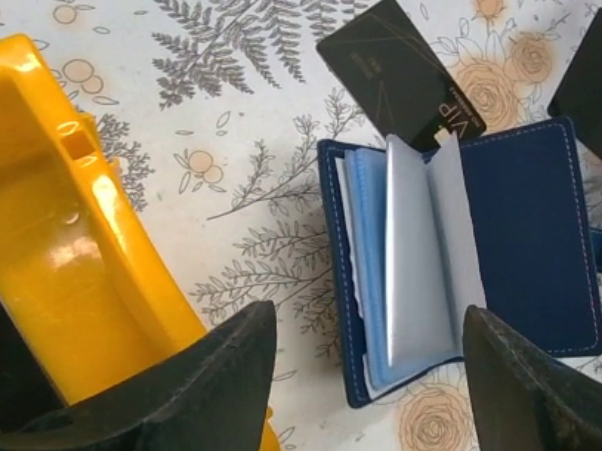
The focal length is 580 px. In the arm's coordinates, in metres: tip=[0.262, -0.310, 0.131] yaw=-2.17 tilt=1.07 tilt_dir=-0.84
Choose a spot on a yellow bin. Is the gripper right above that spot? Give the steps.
Yellow bin: pixel (9, 164)
Going straight down, the gripper lands at: (266, 324)
Offset right in the image ≈ -0.101 m
Offset up in the image ≈ 0.057 m
Image right, in the arm's axes = (cos(yaw), sin(yaw)) = (cos(-2.17), sin(-2.17)) = (-0.564, -0.826)
Image up, in the arm's axes = (-sin(yaw), cos(yaw)) = (0.826, -0.564)
Move = offset right × image right + offset up × image up = -0.101 × (-0.564, -0.826) + 0.057 × (0.826, -0.564) = (0.104, 0.051) m
New position = tip + move = (0.262, -0.310) + (0.104, 0.051) = (0.366, -0.259) m
Distance to move = √(0.104² + 0.051²) = 0.116 m
Lined up (within 0.02 m)? 0.116 ≥ 0.02, so no
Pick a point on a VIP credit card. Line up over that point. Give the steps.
VIP credit card: pixel (380, 58)
Going straight down, the gripper lands at: (266, 324)
Offset right in the image ≈ 0.052 m
Offset up in the image ≈ 0.133 m
Image right, in the arm's axes = (cos(yaw), sin(yaw)) = (cos(-2.17), sin(-2.17)) = (-0.564, -0.826)
Image up, in the arm's axes = (-sin(yaw), cos(yaw)) = (0.826, -0.564)
Move = offset right × image right + offset up × image up = 0.052 × (-0.564, -0.826) + 0.133 × (0.826, -0.564) = (0.081, -0.118) m
New position = tip + move = (0.262, -0.310) + (0.081, -0.118) = (0.343, -0.428) m
Distance to move = √(0.081² + (-0.118)²) = 0.143 m
Lined up to begin with (within 0.02 m)? 0.143 ≥ 0.02, so no
